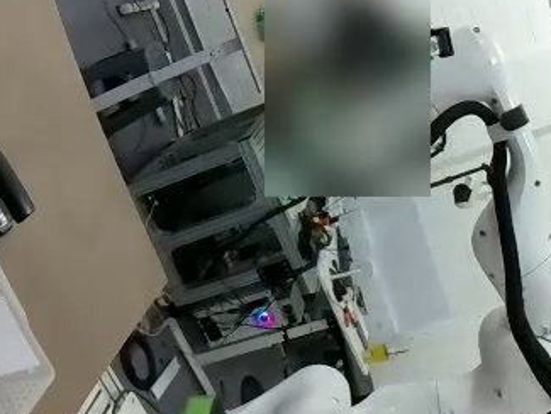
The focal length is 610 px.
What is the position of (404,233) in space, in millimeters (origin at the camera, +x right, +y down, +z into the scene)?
(560, 116, 2649)

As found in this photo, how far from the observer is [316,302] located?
2.746 m

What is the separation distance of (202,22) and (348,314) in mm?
2319

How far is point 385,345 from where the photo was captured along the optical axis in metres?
2.649

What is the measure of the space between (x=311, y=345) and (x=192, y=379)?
23.65 inches

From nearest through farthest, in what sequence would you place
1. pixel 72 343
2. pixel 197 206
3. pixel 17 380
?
pixel 17 380
pixel 72 343
pixel 197 206

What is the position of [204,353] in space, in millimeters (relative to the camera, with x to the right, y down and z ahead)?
(-345, 681, 2827)

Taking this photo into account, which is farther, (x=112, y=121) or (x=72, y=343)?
(x=112, y=121)

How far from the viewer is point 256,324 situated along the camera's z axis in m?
2.890

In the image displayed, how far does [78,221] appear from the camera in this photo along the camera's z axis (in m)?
0.872

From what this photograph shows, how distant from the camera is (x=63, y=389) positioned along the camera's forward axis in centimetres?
71.2

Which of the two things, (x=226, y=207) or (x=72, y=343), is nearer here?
(x=72, y=343)

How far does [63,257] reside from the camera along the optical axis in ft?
2.667

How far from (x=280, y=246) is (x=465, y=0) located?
7.593 feet

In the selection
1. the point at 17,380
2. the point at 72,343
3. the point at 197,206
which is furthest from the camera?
the point at 197,206

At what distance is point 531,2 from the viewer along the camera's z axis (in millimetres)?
3818

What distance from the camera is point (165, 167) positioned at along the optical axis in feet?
8.579

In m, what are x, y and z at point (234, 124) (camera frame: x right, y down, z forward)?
(-0.191, -0.374, 2.804)

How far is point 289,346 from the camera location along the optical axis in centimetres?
292.3

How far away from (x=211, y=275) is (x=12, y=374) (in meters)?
2.343

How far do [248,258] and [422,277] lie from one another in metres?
0.823

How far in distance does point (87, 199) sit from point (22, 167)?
151 millimetres

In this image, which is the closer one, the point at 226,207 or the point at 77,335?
the point at 77,335
